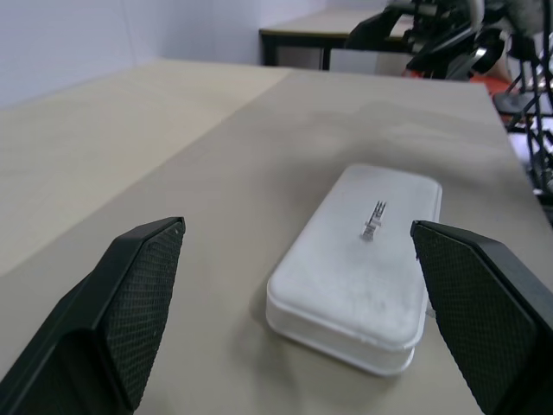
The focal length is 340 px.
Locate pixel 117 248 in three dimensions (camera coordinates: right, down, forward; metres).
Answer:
(-0.034, 0.008, 0.072)

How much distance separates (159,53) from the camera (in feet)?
2.675

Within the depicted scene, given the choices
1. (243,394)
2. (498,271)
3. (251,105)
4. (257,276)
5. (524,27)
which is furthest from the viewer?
(251,105)

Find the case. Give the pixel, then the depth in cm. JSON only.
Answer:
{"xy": [354, 277], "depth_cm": 19.2}

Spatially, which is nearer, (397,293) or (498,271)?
(498,271)

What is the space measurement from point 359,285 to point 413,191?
0.403ft

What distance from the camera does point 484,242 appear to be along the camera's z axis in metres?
0.074

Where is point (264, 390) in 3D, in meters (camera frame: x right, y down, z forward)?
(-0.006, 0.088, 0.163)

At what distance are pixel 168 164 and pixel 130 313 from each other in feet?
1.100

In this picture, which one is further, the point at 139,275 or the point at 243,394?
the point at 243,394

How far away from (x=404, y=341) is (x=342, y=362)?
36 millimetres

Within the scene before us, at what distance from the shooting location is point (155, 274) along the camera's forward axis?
0.079 meters

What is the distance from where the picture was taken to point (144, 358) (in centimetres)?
7.2

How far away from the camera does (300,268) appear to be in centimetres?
19.8

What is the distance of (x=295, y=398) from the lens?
6.29 inches

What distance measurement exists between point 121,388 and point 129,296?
1.7cm

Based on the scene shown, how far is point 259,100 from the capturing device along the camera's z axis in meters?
0.566

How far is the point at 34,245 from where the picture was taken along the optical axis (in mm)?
263
